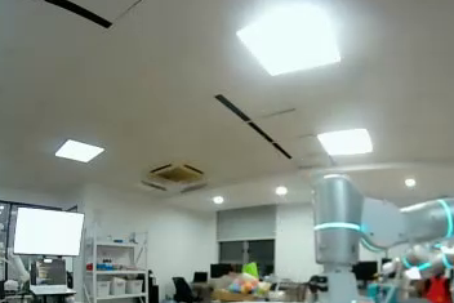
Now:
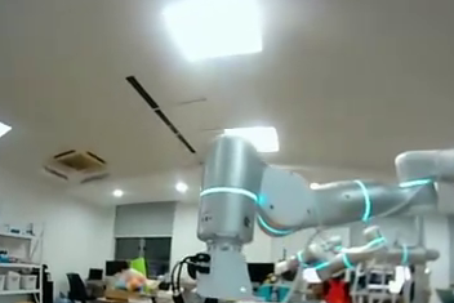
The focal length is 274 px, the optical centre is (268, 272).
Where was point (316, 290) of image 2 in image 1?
[418, 287]
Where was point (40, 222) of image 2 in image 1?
[143, 231]
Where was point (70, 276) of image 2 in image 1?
[175, 280]
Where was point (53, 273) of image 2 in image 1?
[158, 278]
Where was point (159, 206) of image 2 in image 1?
[260, 210]
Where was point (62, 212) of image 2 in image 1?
[164, 221]
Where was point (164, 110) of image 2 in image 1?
[256, 122]
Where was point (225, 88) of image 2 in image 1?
[312, 97]
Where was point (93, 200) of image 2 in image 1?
[194, 208]
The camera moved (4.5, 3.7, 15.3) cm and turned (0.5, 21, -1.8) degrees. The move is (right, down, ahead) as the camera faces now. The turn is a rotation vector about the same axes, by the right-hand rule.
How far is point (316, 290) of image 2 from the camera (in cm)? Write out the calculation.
Match in image 1: (418, 287)
Lens distortion: too large to triangulate
Estimated depth ≈ 442.1 cm
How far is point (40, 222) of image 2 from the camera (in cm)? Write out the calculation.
Match in image 1: (143, 231)
Lens distortion: too large to triangulate
Estimated depth ≈ 355.8 cm
